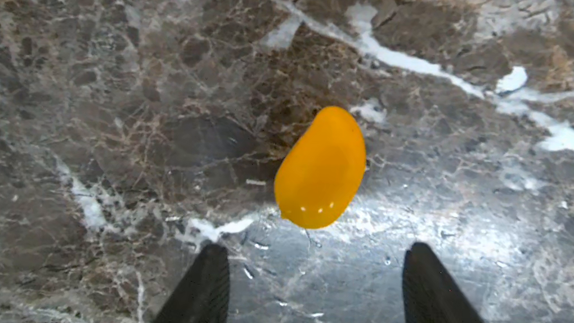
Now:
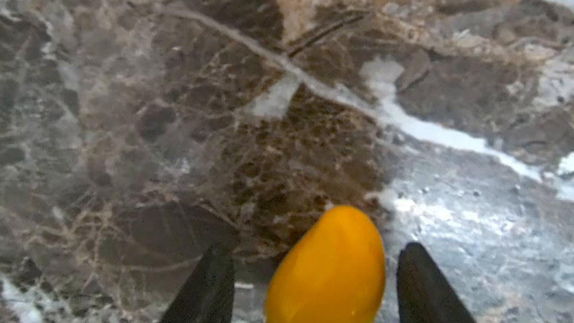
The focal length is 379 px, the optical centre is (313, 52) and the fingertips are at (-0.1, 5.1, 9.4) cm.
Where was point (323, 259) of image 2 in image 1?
[316, 146]
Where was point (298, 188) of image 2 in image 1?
[300, 103]
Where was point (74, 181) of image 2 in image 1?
[132, 97]
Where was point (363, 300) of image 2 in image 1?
[347, 178]
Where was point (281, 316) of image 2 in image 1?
[285, 191]
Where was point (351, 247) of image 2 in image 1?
[338, 136]
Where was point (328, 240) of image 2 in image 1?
[320, 131]
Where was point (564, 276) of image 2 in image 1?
[506, 175]
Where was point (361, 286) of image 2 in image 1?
[345, 167]
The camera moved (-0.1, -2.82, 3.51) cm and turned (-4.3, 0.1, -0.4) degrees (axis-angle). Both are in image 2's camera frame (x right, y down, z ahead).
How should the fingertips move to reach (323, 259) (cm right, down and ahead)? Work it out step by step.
Same point in image 1: (316, 146)
Lens distortion: small
Without the rotation = (316, 146) rotated by (4.3, -0.1, 0.4) degrees = (315, 116)
Disparity in y = 116 − 259 = -143 px
Pixels from centre = 116 − 52 = 64 px
Depth = (focal length × move down − pixels from centre × move ahead) ÷ disparity = (379 × (-2.82) − 64 × 3.51) ÷ (-143) = (-1068.78 − 224.64) ÷ (-143) = -1293.42 ÷ (-143) = 9.0 cm
Right of the camera ≈ 0.2 cm
Down from the camera ≈ 4.6 cm
From the fingertips = (right, down, depth) − fingertips = (0.2, 4.6, 9.0) − (-0.1, 5.1, 9.4) = (0.3, -0.5, -0.4) cm
Is that point where the fingertips would close? yes
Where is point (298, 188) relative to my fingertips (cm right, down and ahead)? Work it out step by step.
Same point in image 1: (300, 103)
Lens distortion: small
Without the rotation = (300, 103) rotated by (4.3, -0.1, 0.4) degrees = (299, 74)
Disparity in y = 74 − 188 = -114 px
Pixels from centre = 74 − 52 = 22 px
Depth = (focal length × move down − pixels from centre × move ahead) ÷ disparity = (379 × (-2.82) − 22 × 3.51) ÷ (-114) = (-1068.78 − 77.22) ÷ (-114) = -1146 ÷ (-114) = 10.1 cm
Right of the camera ≈ -0.4 cm
Down from the camera ≈ 3.4 cm
From the fingertips = (right, down, depth) − fingertips = (-0.4, 3.4, 10.1) − (-0.1, 5.1, 9.4) = (-0.3, -1.7, 0.7) cm
Is that point where the fingertips would close? maybe
